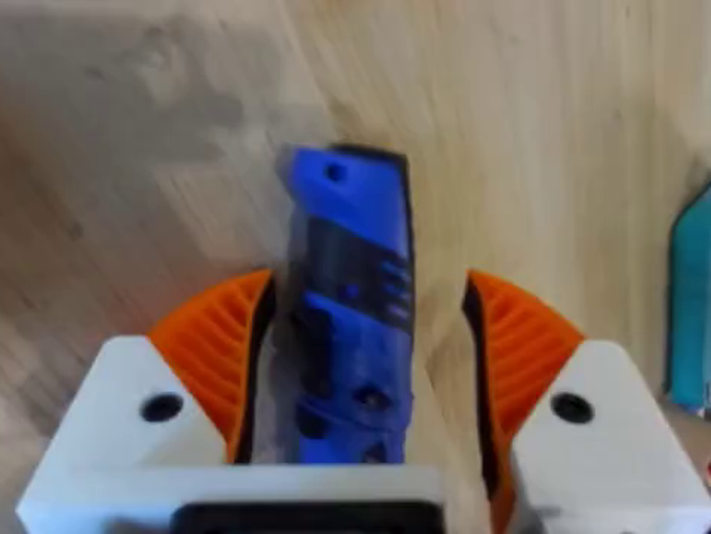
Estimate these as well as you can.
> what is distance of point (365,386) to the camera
Its depth is about 19.8 centimeters.
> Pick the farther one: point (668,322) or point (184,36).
The more distant is point (668,322).
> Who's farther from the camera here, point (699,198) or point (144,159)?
Point (699,198) is deeper.
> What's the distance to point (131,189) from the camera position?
Roughly 17.5 centimeters from the viewpoint.
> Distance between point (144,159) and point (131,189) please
approx 1.1 centimeters
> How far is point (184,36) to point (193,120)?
Roughly 2.6 centimeters in a straight line.
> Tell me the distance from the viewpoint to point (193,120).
17.9 centimeters.
